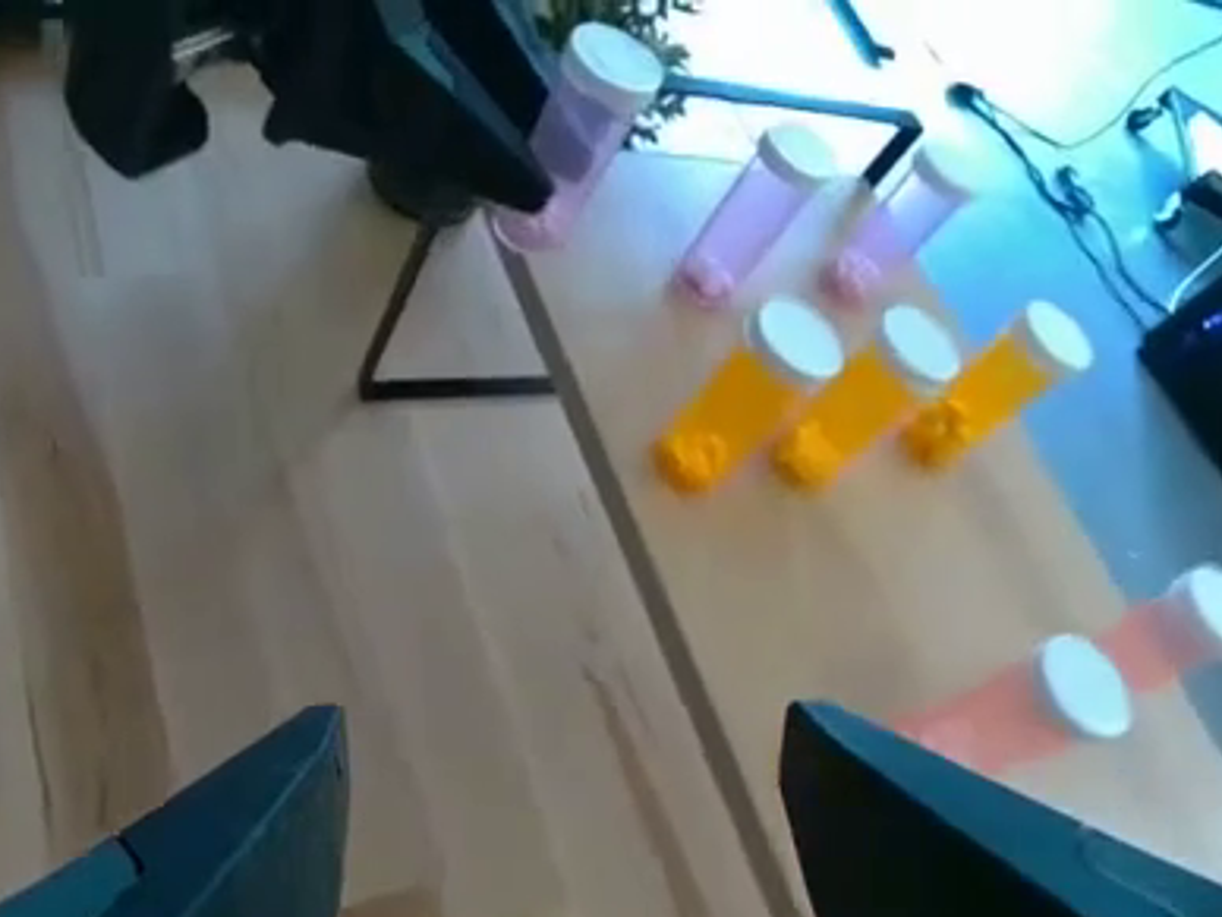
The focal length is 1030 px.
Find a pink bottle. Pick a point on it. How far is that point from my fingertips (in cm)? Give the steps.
Where the fingertips would meet: at (587, 744), depth ≈ 10.9 cm
Pink bottle: at (792, 168), depth ≈ 32.1 cm
Forward = object depth − fingertip depth = 32.1 − 10.9 = 21.2 cm
Right of the fingertips ≈ 8.5 cm
Down from the fingertips ≈ -14.5 cm
Distance = √(forward² + right² + down²) = √(21.2² + 8.5² + (-14.5)²) = 27.1 cm
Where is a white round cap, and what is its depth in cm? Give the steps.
Position in the image: (792, 335)
Opposite edges: (758, 309), (836, 372)
Apparent size = √((836 − 758)² + (372 − 309)²) = 100 px
Physical size ≈ 2.7 cm
Distance from the camera = focal length × physical size / apparent size = 1030 × 2.7 / 100 = 27.8 cm
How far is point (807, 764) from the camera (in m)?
0.10
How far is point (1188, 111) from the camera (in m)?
3.20
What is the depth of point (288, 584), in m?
0.42
